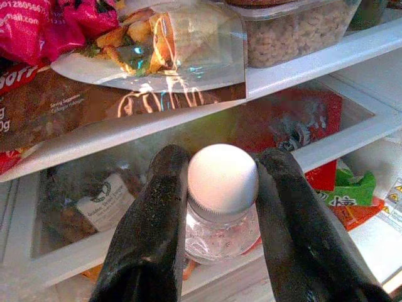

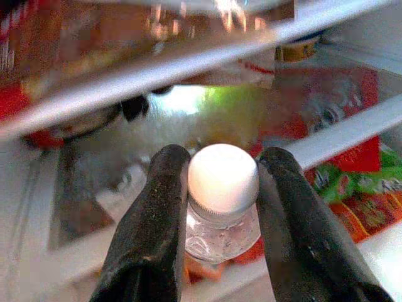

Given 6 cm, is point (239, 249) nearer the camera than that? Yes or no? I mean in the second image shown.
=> No.
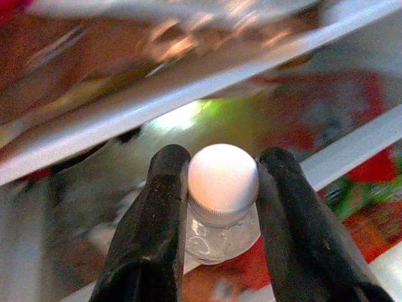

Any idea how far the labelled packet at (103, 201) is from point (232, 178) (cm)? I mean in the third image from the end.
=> 17.7 cm.
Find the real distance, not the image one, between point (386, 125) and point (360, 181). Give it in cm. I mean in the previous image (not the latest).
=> 8.6 cm.
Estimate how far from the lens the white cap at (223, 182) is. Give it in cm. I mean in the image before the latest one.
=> 9.1 cm.
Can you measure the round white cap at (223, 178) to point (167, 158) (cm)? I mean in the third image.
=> 2.1 cm.
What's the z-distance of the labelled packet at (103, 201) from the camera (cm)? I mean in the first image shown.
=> 23.1 cm.
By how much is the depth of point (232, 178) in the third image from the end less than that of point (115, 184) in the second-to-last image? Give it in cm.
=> 13.1 cm.
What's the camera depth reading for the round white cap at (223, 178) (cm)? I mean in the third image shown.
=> 9.1 cm.
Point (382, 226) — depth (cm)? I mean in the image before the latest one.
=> 28.6 cm.
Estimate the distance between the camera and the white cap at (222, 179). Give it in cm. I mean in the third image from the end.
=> 9.0 cm.
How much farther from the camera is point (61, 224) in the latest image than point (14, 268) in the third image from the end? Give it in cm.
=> 2.7 cm.
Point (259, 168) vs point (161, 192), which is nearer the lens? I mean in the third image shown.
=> Point (161, 192).
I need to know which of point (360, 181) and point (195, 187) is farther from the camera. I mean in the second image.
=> Point (360, 181).
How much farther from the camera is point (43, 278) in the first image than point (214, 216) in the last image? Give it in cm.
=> 7.9 cm.
